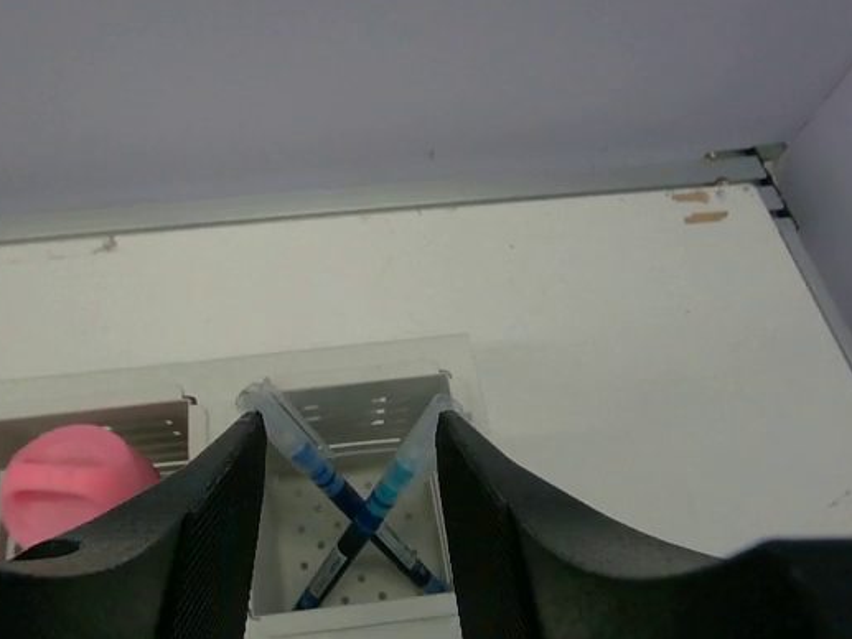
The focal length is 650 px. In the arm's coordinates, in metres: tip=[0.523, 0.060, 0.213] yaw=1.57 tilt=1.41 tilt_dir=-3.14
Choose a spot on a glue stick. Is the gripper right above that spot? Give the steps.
Glue stick: pixel (73, 483)
Spot straight below the gripper: (357, 530)
Gap right in the picture: about -0.083 m
Gap up in the picture: about -0.002 m
Picture right, in the arm's axes = (cos(yaw), sin(yaw)) = (cos(1.57), sin(1.57)) = (0.001, 1.000)
Picture up, in the arm's axes = (-sin(yaw), cos(yaw)) = (-1.000, 0.001)
Move = gap right * picture right + gap up * picture up = -0.083 * (0.001, 1.000) + (-0.002) * (-1.000, 0.001) = (0.002, -0.083) m
Goal = tip + move = (0.523, 0.060) + (0.002, -0.083) = (0.525, -0.023) m
Distance to move = sqrt(0.002^2 + (-0.083)^2) = 0.083 m
Lined up (within 0.02 m)? 0.083 >= 0.02, so no
